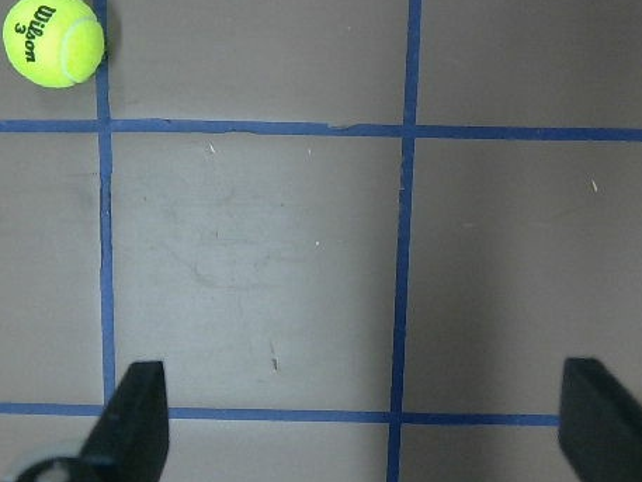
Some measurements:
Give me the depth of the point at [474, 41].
Looks like 19.7 inches.
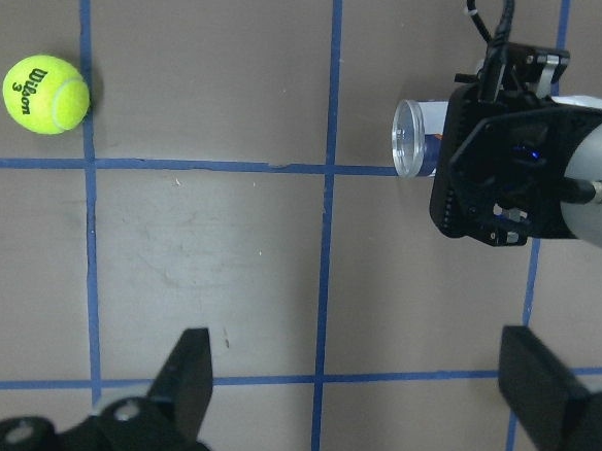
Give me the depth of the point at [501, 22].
Looks like 11.4 inches.
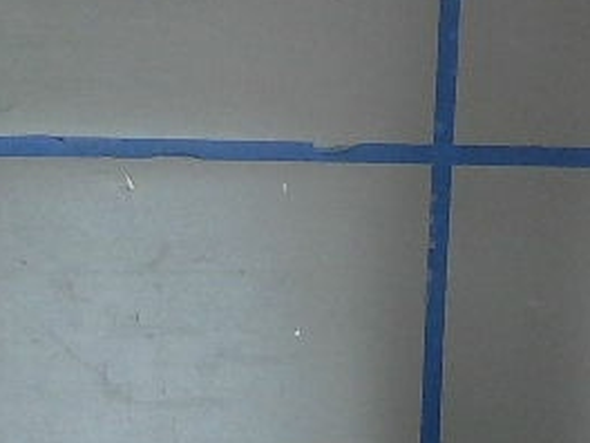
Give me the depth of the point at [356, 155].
Looks like 20.5 inches.
